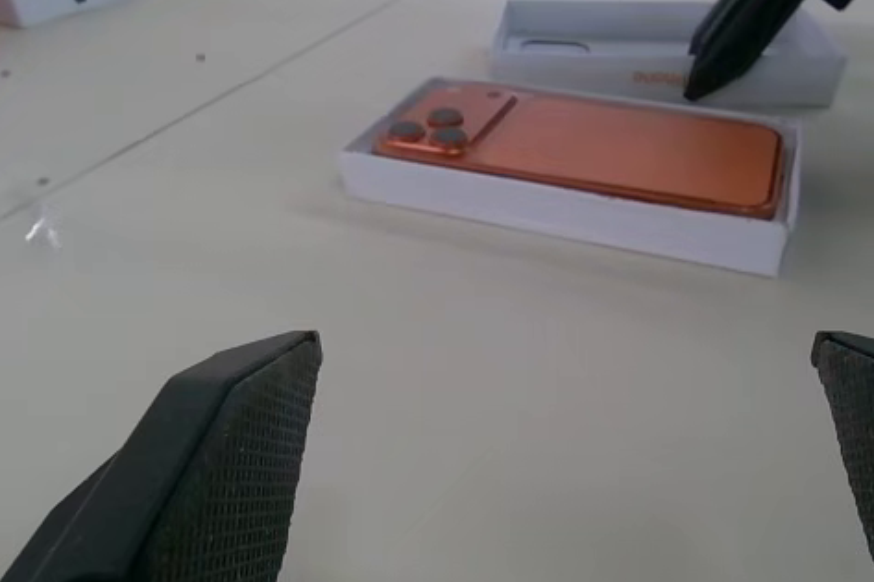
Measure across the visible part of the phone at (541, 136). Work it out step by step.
True size: about 15.8 cm
Opposite edges: (400, 114), (781, 175)
Size in the image = sqrt((781 - 400)^2 + (175 - 114)^2) = 386 px
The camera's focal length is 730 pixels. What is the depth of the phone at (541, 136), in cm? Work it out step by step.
Distance = focal length * true size / size in the image = 730 * 15.8 / 386 = 29.9 cm
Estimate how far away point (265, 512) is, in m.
0.081
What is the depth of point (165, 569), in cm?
5.9
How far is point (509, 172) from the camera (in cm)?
27.4
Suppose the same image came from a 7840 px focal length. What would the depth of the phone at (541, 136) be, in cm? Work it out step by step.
Distance = focal length * true size / size in the image = 7840 * 15.8 / 386 = 320.9 cm
